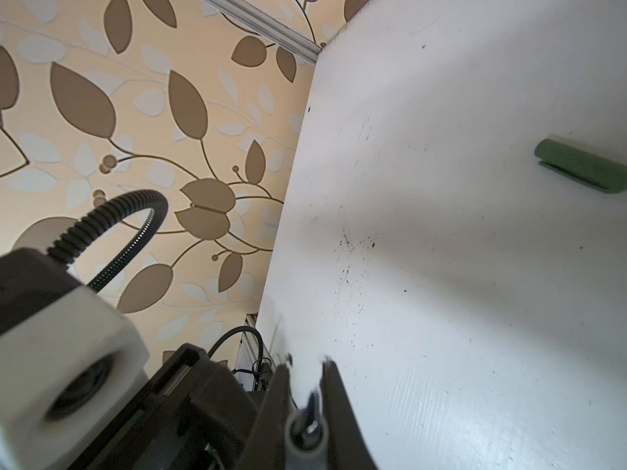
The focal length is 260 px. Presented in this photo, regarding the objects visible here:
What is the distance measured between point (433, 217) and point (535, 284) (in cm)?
10.6

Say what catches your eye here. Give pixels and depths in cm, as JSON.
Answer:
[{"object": "green cap", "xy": [586, 170], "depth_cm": 17.5}]

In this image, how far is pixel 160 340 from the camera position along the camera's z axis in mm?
679

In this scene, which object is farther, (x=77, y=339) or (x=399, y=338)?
(x=399, y=338)

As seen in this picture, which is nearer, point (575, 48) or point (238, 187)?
point (575, 48)

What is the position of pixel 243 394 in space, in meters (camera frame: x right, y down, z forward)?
(-0.034, 0.072, 0.128)

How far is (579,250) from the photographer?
0.587ft

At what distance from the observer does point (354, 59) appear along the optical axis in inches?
20.02

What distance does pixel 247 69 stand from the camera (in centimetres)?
68.9

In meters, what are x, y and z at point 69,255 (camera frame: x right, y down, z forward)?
(-0.071, 0.005, 0.074)

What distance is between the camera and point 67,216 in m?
0.56

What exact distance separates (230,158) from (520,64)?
2.027 feet

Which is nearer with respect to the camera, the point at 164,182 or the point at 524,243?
the point at 524,243

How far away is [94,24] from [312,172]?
55.5 centimetres

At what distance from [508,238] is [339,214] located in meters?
0.26

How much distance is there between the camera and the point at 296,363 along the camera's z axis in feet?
1.56

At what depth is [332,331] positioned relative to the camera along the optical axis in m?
0.40

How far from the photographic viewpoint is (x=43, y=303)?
0.213 ft
